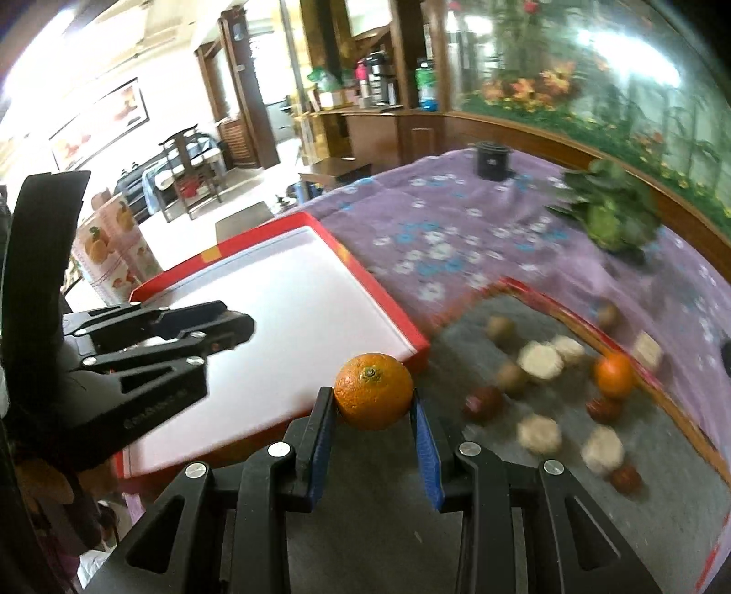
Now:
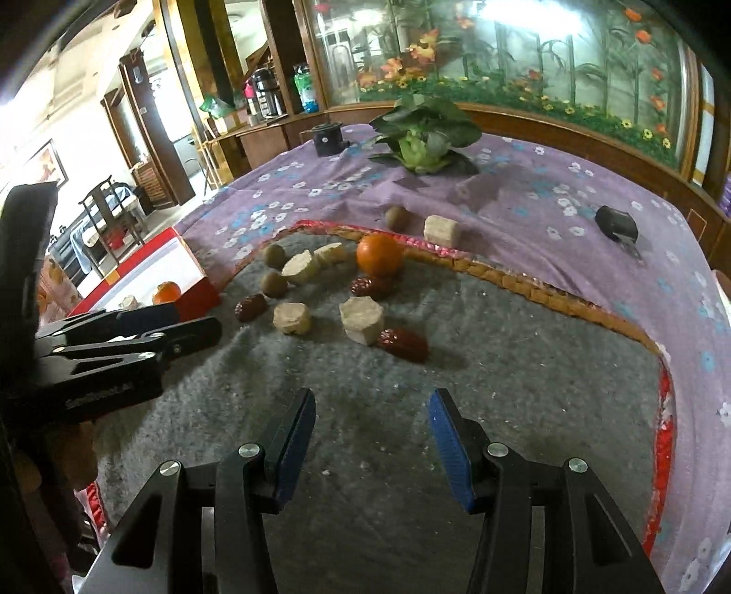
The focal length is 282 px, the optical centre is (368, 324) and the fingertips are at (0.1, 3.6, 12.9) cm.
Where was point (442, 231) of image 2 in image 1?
[651, 355]
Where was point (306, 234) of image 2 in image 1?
[522, 302]
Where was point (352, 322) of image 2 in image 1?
[606, 461]
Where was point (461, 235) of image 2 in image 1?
[660, 362]
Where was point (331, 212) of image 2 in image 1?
[540, 278]
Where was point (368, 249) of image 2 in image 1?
[615, 371]
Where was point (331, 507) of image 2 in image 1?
out of view
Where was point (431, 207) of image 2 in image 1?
[637, 315]
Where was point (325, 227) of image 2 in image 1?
[543, 302]
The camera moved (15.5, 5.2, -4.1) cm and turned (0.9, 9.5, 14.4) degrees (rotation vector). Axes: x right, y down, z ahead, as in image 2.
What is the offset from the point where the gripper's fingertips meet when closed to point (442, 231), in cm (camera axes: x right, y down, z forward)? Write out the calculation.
In image 1: (651, 355)
Lens distortion: too large to triangulate
Depth: about 22.7 cm
Right of the camera: about 6.3 cm
Down from the camera: about -8.0 cm
Offset = (right, down, depth) - fingertips = (6.3, -8.0, 22.7) - (0.1, 3.6, 12.9) = (6.2, -11.6, 9.8) cm
Would the fingertips close on that exact spot? no
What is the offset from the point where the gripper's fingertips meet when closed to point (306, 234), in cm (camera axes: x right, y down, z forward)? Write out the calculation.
In image 1: (522, 302)
Lens distortion: too large to triangulate
Depth: about 27.8 cm
Right of the camera: about -6.4 cm
Down from the camera: about -9.5 cm
Offset = (right, down, depth) - fingertips = (-6.4, -9.5, 27.8) - (0.1, 3.6, 12.9) = (-6.5, -13.1, 14.9) cm
Would the fingertips close on that exact spot? no
